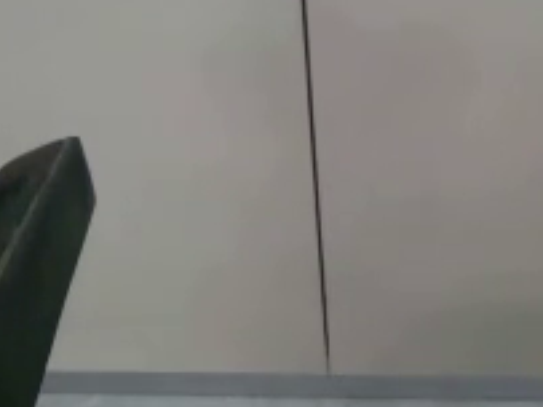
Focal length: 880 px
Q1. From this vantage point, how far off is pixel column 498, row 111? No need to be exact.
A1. About 535 mm.

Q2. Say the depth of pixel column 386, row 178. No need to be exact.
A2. About 585 mm.

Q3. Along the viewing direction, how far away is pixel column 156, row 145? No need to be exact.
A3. About 586 mm.

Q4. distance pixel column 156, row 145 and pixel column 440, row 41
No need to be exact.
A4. About 200 mm.

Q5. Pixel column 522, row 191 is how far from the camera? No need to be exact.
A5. About 581 mm.

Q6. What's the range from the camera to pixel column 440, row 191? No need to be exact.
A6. About 588 mm.

